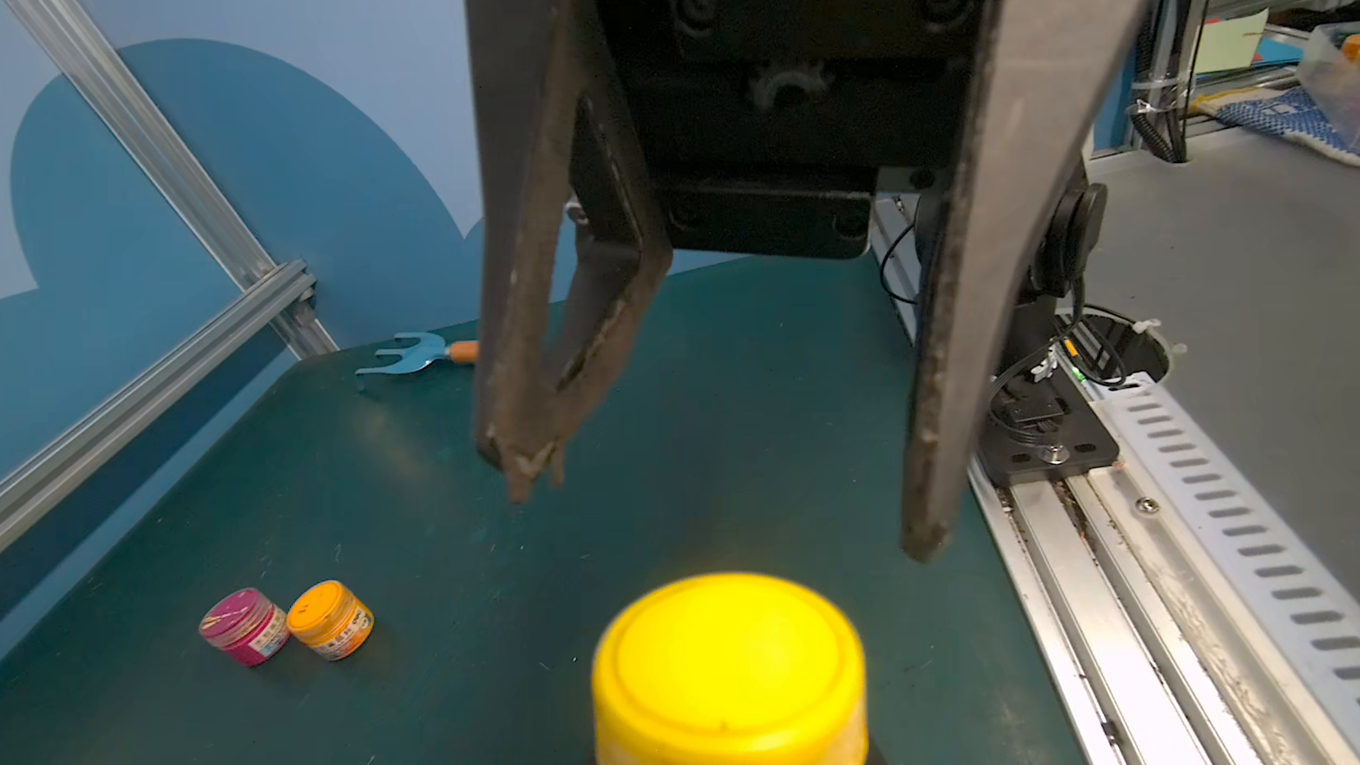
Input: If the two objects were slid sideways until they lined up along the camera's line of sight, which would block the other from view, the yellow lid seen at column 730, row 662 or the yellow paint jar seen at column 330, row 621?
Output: the yellow lid
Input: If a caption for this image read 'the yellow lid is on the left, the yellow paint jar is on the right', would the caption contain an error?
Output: yes
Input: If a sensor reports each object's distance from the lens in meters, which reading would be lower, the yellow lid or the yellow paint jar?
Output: the yellow lid
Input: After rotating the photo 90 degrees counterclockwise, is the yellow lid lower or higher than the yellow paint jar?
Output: higher
